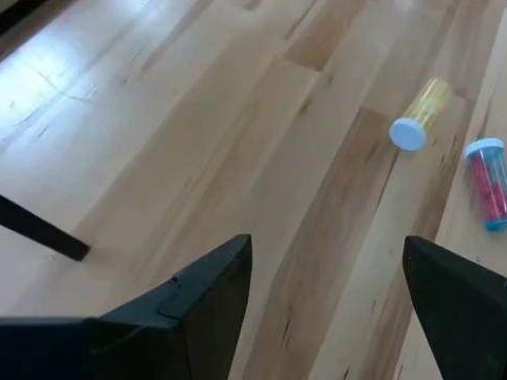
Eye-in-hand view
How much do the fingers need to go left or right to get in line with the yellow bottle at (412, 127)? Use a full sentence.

The off-center distance of the yellow bottle at (412, 127) from the gripper centerline is 6.7cm to the right.

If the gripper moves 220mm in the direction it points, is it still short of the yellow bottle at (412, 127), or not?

no

